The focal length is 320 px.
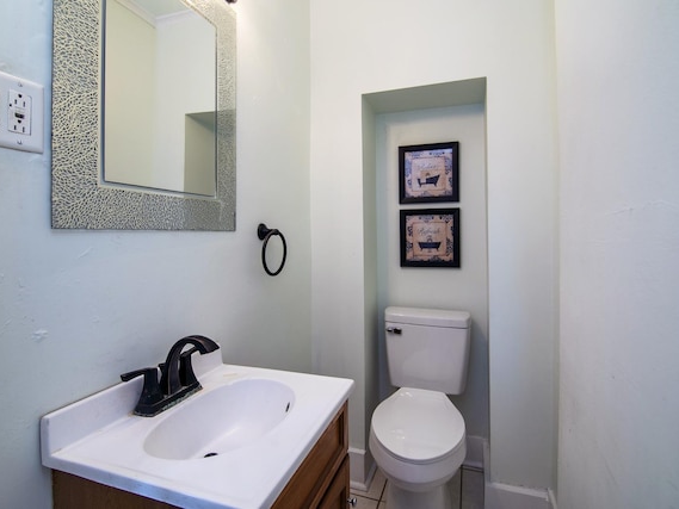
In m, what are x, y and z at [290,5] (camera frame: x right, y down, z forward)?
(-0.24, -1.21, 1.56)

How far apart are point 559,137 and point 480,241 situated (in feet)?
2.37

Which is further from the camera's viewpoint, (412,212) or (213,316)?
(412,212)

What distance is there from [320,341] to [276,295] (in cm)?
48

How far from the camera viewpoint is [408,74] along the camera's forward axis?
1606mm

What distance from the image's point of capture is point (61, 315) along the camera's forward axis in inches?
24.9

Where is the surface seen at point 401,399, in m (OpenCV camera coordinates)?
(0.30, 0.71, 1.58)

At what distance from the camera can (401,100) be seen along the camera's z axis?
1770 millimetres

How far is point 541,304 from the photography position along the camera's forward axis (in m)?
1.44

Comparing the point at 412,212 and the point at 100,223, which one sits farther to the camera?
the point at 412,212

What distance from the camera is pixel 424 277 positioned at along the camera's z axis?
1.91 metres

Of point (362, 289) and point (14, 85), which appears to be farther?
point (362, 289)

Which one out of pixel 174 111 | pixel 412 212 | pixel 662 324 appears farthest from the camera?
pixel 412 212

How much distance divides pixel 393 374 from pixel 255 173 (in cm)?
125

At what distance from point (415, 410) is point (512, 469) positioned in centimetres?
51

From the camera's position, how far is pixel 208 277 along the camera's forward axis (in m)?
1.03

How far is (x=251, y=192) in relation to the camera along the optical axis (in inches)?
49.6

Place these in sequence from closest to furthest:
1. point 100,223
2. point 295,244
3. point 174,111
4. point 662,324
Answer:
point 662,324 < point 100,223 < point 174,111 < point 295,244

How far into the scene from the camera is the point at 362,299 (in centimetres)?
168

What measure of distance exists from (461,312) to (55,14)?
182 centimetres

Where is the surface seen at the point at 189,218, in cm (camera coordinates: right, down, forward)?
(-45, -11, 95)

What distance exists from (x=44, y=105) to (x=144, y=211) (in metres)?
0.28

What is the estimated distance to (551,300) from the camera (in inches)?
55.9
